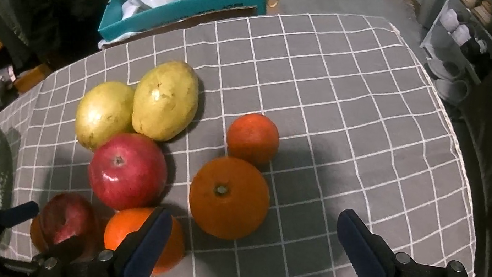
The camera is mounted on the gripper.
Question: If a cursor that belongs on the bright red apple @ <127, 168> sat on the large orange @ <228, 190> instead, which way would it be off, left or right?
Answer: right

Question: For an arm entering from the left edge of the camera's view, which of the bright red apple or the large orange @ <228, 190> is first in line?
Answer: the bright red apple

